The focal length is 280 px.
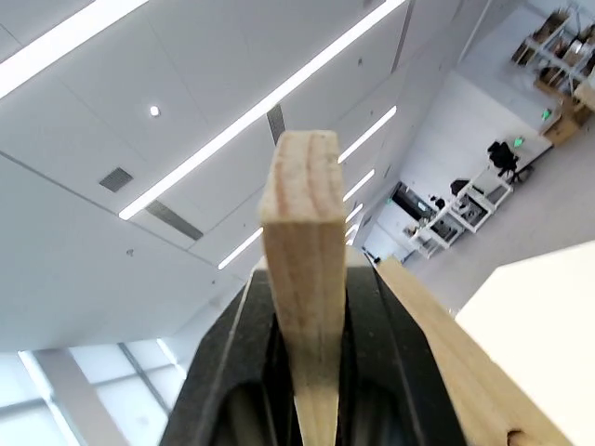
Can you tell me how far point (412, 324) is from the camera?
0.06 metres

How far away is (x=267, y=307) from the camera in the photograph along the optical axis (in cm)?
6.6

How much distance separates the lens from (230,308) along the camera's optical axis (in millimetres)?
67

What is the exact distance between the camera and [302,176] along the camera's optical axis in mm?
64

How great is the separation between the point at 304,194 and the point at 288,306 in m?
0.02

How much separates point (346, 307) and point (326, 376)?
0.02 meters

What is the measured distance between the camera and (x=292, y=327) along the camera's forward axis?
0.06 meters

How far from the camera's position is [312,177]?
0.06 meters

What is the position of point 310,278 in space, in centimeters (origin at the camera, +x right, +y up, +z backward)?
(0.1, -0.8, -5.6)

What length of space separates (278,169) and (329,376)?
0.05m

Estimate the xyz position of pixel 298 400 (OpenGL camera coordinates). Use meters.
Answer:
(-0.002, -0.044, -0.076)

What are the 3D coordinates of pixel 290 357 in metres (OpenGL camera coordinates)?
(-0.003, -0.028, -0.067)

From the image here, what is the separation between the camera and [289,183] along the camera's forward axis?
61mm

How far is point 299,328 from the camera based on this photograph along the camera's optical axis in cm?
6.2

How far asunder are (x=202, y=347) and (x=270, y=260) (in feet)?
0.08

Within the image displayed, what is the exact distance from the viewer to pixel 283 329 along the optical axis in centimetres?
6.2
